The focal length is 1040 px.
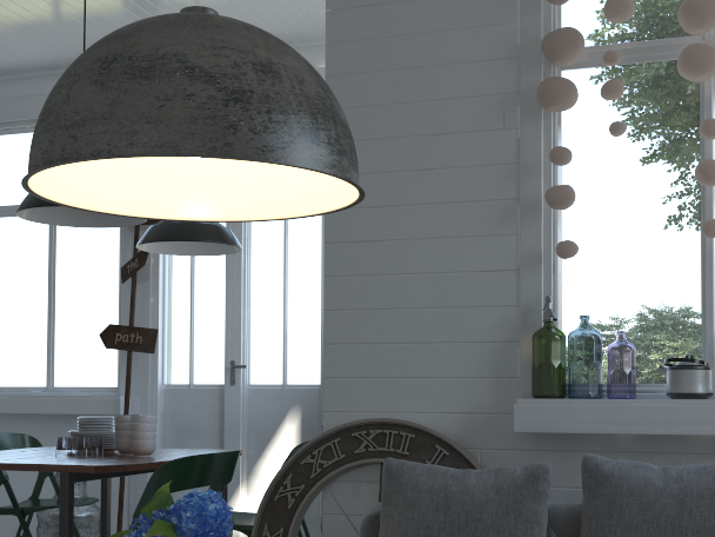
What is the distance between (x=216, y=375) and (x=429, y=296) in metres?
3.26

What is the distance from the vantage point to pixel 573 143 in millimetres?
4396

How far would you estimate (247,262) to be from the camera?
7357 millimetres

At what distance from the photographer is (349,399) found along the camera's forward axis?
4499 mm

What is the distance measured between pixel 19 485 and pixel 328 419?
13.5 feet

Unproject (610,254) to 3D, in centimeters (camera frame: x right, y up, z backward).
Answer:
(104, 5, -429)

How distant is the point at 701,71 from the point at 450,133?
1.03 metres

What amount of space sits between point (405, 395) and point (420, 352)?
0.19 meters

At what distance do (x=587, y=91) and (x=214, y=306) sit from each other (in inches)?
147

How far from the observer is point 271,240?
7.34m

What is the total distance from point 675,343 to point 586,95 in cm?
108

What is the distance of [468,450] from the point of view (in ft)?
14.1

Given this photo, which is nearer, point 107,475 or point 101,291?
point 107,475

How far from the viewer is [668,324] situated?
4.18 m

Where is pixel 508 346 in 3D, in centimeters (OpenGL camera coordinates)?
(63, -32, -431)

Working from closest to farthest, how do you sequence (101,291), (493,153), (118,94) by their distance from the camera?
(118,94)
(493,153)
(101,291)

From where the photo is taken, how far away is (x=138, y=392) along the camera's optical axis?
24.4ft

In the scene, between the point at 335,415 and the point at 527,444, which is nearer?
the point at 527,444

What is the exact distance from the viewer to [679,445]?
159 inches

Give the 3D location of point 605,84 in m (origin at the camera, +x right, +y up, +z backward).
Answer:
(0.98, 0.72, -4.20)

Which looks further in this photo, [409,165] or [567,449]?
[409,165]

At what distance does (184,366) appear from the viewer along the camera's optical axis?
745 centimetres

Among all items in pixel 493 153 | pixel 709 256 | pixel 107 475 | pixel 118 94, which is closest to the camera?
pixel 118 94
